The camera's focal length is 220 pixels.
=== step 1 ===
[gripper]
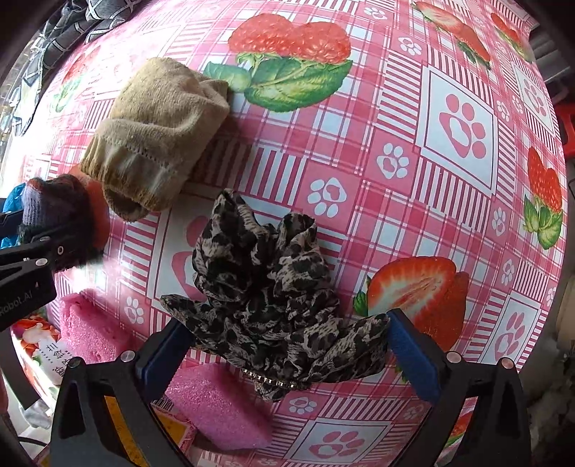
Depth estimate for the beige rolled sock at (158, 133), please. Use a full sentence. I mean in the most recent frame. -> The camera sees the beige rolled sock at (158, 133) at a depth of 2.5in.
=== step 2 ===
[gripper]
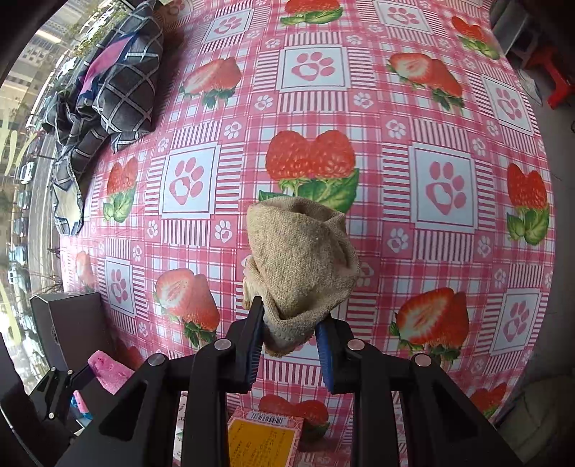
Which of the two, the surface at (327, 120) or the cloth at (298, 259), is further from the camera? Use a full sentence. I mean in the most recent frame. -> Given the surface at (327, 120) and the cloth at (298, 259), the farther one from the lens is the surface at (327, 120).
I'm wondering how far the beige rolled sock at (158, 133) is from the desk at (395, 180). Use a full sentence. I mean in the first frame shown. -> Taking depth into account, the desk at (395, 180) and the beige rolled sock at (158, 133) are 4.3in apart.
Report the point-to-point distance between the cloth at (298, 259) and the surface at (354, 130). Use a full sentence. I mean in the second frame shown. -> The cloth at (298, 259) and the surface at (354, 130) sit about 5.4in from each other.
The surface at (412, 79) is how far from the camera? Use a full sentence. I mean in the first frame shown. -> Measured from the camera, the surface at (412, 79) is 3.6in away.
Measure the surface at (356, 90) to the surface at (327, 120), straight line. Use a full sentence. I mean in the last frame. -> The straight-line distance between the surface at (356, 90) and the surface at (327, 120) is 1.8in.
